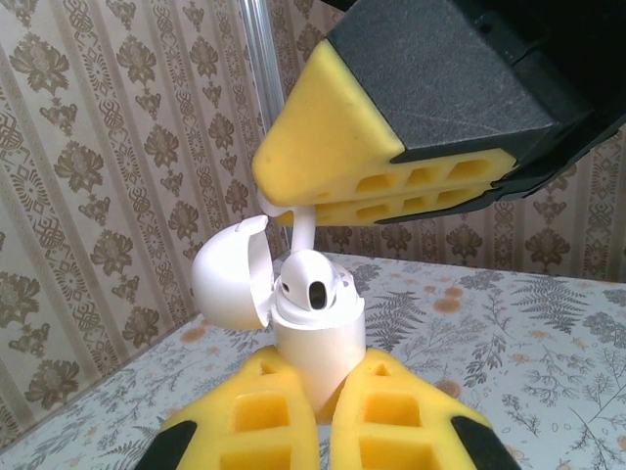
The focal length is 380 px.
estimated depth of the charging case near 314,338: 0.075 m
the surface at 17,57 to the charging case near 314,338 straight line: 0.600 m
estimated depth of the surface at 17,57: 0.475 m
